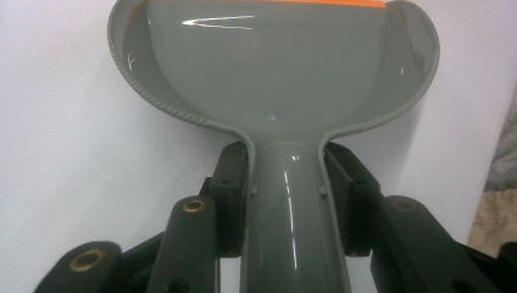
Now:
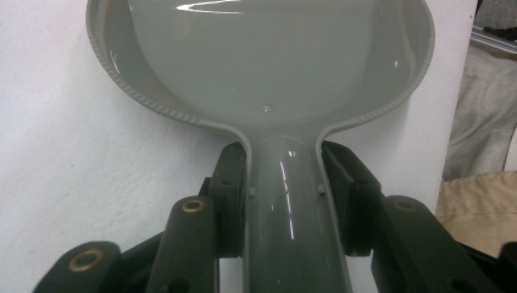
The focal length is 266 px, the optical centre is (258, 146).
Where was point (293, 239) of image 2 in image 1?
moved
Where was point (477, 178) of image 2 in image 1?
out of view
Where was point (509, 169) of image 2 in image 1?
out of view
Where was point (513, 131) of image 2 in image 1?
out of view
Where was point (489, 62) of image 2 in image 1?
out of view
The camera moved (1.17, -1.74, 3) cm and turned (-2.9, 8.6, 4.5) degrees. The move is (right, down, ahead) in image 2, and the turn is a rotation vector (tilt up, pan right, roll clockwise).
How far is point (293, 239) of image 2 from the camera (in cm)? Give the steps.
Match in image 1: it moved, so can't triangulate
Depth by eye ≈ 7.9 cm
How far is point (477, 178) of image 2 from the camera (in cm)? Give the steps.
Match in image 1: out of view, so can't triangulate
Depth by eye ≈ 21.9 cm
